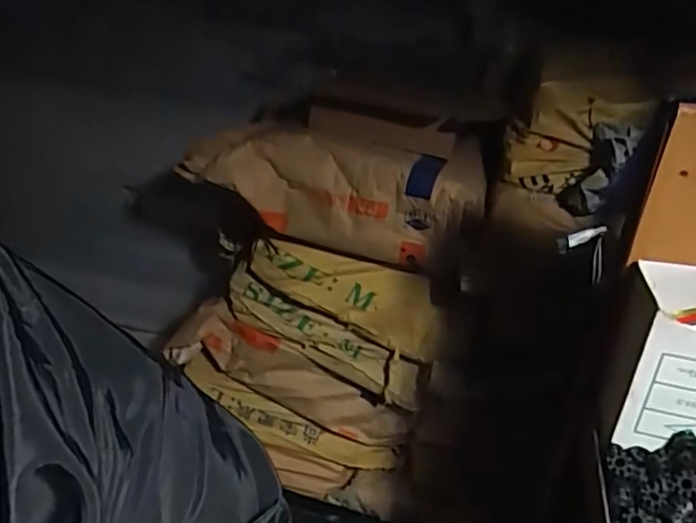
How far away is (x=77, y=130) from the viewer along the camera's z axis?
65.78 inches

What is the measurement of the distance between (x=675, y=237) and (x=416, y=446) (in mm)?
839

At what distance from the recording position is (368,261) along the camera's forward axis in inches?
43.42

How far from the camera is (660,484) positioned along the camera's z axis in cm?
46.6

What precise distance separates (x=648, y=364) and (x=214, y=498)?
1.169 feet

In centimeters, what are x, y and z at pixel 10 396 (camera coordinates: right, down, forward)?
(-10.9, 4.3, 19.2)

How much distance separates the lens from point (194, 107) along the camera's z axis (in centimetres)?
141.5

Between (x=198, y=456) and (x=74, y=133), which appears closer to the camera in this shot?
(x=198, y=456)

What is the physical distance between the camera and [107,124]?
63.08 inches

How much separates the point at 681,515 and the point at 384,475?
0.936m

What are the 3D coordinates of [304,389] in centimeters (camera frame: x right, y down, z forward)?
(-9.6, 28.0, 130.9)

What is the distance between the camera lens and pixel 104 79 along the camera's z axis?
1.541 metres

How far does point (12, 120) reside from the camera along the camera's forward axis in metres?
1.726

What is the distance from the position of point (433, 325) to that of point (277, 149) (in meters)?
0.420

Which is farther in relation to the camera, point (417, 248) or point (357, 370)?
point (357, 370)

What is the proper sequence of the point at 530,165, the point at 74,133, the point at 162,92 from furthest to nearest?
the point at 74,133
the point at 162,92
the point at 530,165

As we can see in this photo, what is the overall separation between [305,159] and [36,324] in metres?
0.836

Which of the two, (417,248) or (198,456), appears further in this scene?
(417,248)

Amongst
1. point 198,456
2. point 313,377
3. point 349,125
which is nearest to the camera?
point 198,456

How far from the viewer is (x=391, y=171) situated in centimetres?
95.9

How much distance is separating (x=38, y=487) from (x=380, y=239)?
34.38 inches

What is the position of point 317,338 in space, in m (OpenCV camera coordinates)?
(-0.062, 0.156, 1.208)

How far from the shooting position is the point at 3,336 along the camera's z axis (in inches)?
7.82
